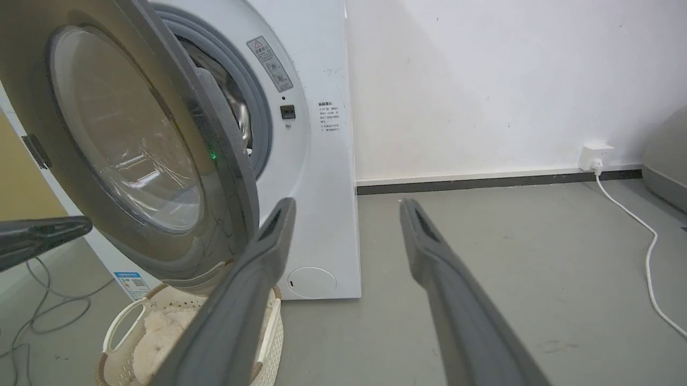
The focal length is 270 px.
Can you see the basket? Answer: Yes
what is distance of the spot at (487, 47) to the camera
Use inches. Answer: 31.4 inches
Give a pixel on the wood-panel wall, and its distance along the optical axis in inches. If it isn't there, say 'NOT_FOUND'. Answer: NOT_FOUND
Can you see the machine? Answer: Yes
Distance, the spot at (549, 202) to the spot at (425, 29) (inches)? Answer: 29.3 inches
